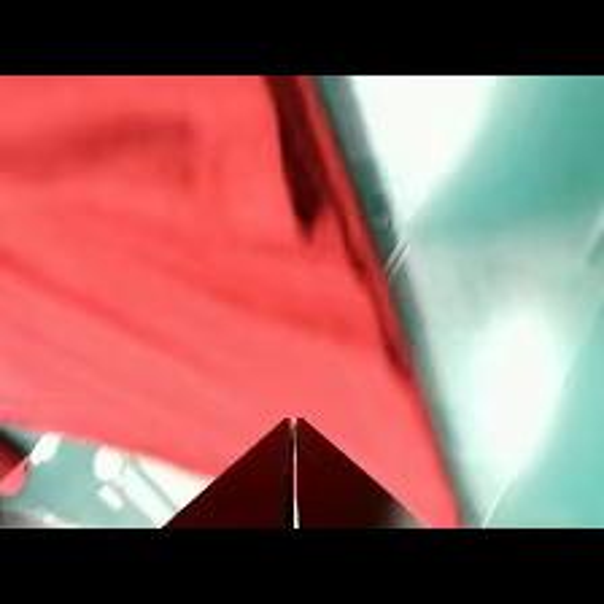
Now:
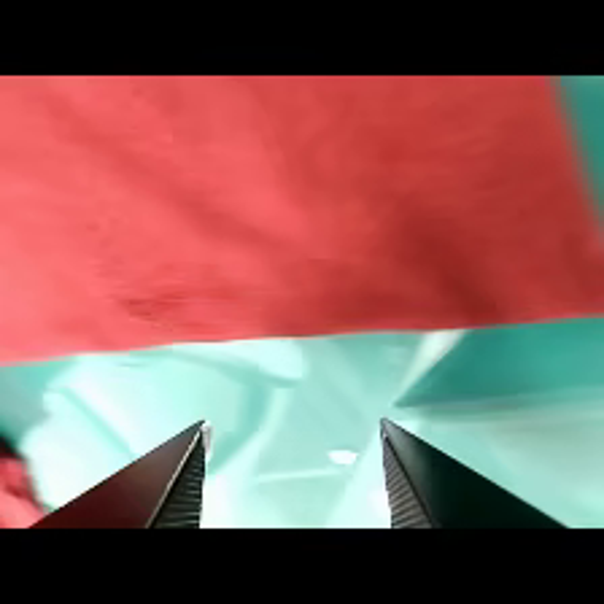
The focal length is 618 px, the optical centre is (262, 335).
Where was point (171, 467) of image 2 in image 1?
on the gripper
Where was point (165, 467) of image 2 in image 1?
on the gripper
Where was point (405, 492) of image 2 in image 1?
on the gripper
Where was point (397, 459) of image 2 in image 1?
on the gripper
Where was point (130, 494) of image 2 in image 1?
on the gripper
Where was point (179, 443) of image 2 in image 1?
on the gripper
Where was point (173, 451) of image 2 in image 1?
on the gripper
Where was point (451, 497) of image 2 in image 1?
on the gripper
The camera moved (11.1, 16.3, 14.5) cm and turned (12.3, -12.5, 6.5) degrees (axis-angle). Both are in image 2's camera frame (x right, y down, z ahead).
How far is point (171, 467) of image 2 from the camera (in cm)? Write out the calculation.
Same point in image 1: it moves with the camera, so can't triangulate
Depth ≈ 13.4 cm
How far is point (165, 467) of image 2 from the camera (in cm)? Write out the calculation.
Same point in image 1: it moves with the camera, so can't triangulate
Depth ≈ 13.4 cm
